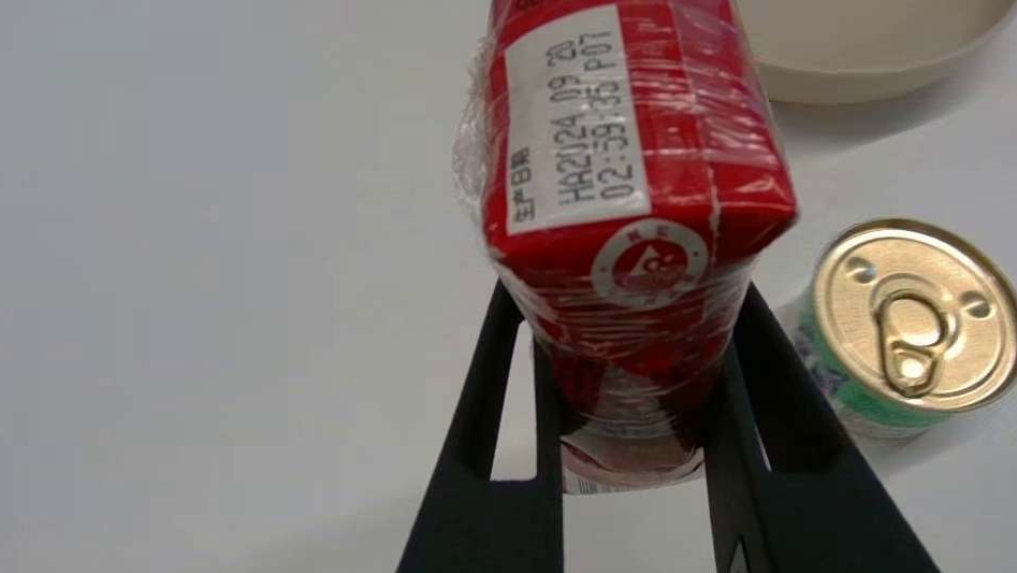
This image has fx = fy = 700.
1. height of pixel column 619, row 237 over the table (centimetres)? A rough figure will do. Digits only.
17
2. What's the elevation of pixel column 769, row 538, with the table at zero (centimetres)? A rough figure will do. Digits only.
15
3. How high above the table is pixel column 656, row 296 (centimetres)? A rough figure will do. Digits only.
16
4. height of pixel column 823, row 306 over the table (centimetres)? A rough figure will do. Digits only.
3
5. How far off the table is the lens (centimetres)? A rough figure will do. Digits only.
22
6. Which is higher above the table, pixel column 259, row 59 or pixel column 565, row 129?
pixel column 565, row 129
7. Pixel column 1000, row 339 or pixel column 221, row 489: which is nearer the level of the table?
pixel column 221, row 489
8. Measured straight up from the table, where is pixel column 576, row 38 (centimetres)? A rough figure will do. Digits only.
17
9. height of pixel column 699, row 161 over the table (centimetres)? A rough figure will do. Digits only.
17
